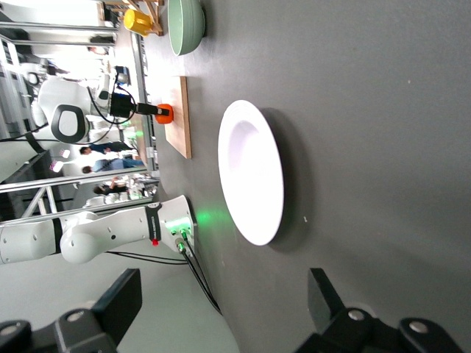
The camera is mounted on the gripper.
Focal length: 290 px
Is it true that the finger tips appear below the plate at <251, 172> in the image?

Yes.

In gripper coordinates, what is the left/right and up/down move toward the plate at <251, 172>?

Move 3.6 cm right and 3.2 cm up.

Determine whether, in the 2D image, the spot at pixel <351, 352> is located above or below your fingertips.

In the 2D image, the spot at pixel <351, 352> is below the fingertips.

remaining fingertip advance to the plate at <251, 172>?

31.0 cm ahead.

